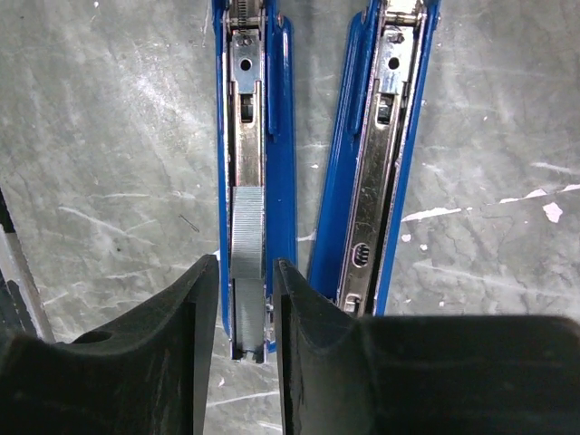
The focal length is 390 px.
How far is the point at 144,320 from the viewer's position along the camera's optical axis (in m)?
0.082

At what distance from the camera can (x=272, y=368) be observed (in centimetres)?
20.3

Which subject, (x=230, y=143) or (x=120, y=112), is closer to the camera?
(x=230, y=143)

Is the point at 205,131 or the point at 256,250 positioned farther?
the point at 205,131

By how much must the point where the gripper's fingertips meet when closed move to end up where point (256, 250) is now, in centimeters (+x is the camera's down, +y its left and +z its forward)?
(-0.5, -0.3, 0.7)

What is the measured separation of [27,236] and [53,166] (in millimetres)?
43

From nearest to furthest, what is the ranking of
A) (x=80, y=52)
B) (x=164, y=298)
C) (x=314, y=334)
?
(x=314, y=334) < (x=164, y=298) < (x=80, y=52)

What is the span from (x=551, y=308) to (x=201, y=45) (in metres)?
0.194

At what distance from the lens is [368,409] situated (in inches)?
1.40

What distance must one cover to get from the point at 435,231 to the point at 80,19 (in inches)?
7.32

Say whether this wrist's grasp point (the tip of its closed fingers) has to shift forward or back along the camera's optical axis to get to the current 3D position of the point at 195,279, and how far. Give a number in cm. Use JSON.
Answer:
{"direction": "back", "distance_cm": 3.7}

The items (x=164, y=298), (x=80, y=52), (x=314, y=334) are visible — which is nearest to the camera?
(x=314, y=334)

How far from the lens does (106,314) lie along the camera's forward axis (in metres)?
0.204

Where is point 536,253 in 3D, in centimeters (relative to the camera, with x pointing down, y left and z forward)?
(1.6, -10.7, 17.8)

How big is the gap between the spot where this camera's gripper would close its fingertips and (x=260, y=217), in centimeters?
1.9

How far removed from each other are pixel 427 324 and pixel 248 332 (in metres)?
0.139

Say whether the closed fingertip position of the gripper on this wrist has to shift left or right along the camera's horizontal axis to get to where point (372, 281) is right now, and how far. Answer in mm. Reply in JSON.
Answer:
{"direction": "right", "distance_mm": 49}

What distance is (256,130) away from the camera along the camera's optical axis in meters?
0.149

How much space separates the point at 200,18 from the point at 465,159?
12.8 cm

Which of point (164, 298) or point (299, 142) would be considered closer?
point (164, 298)

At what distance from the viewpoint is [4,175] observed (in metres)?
0.190

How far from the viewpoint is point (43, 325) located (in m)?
0.209

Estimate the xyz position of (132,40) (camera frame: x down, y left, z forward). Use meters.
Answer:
(-0.079, 0.071, 0.170)

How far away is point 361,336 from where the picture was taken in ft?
0.119

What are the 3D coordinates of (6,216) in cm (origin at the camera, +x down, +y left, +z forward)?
(-0.1, 14.9, 19.5)

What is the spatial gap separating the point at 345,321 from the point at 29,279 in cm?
19.5

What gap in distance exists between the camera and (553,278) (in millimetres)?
180
